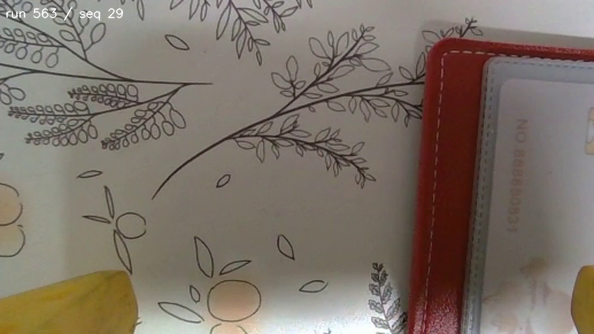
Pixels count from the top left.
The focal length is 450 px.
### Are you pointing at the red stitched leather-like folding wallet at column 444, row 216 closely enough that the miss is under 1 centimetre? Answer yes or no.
No.

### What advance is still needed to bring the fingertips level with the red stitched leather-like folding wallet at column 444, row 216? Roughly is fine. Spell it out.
Two centimetres.

